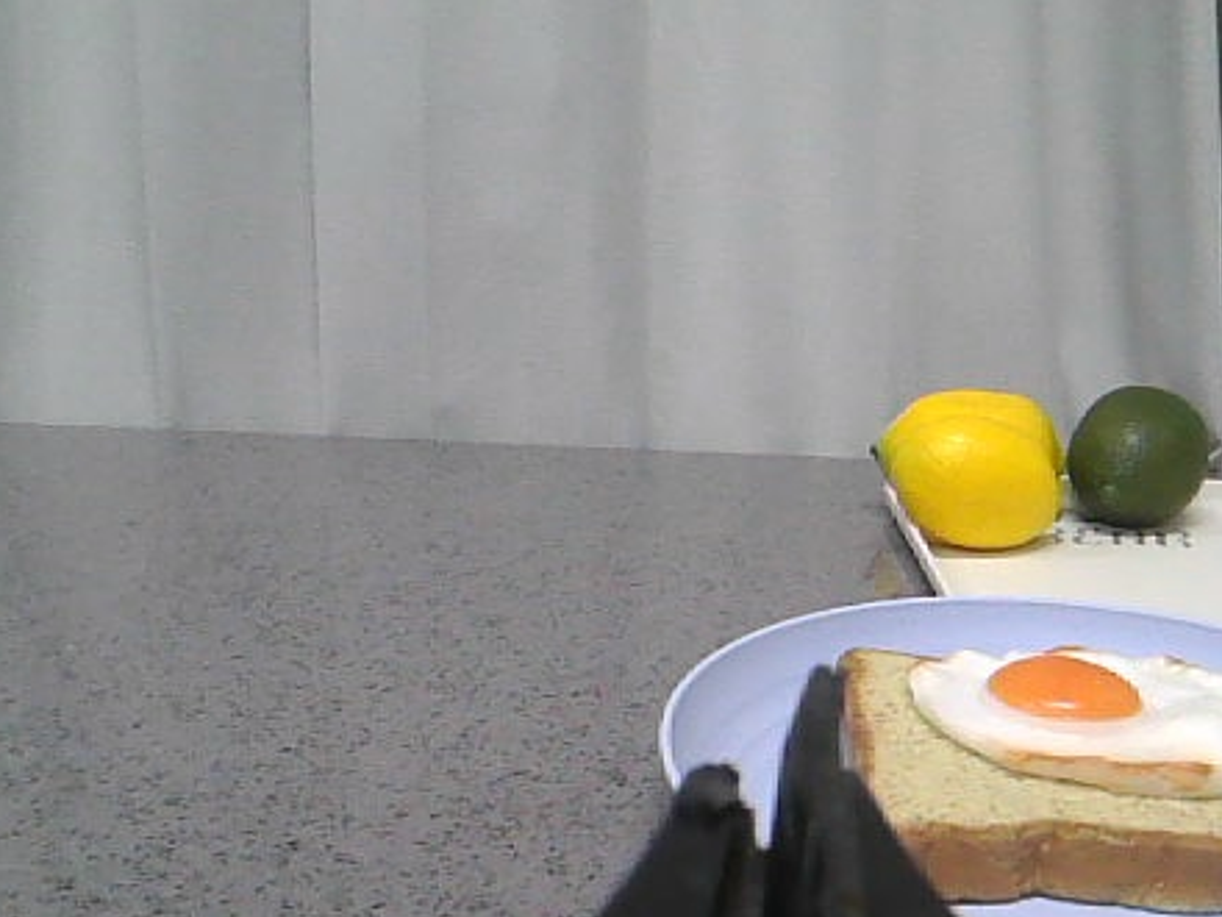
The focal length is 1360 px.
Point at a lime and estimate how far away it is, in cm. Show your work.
Pixel: (1140, 443)
Edge pixels: (1067, 457), (1209, 457)
Span in the image = 1209 − 1067 = 142 px
Real span ≈ 6.6 cm
Distance = focal length × real span ÷ span in the image = 1360 × 6.6 ÷ 142 = 63.2 cm
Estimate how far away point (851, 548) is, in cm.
61.8
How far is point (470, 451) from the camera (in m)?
0.77
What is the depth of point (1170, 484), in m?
0.64
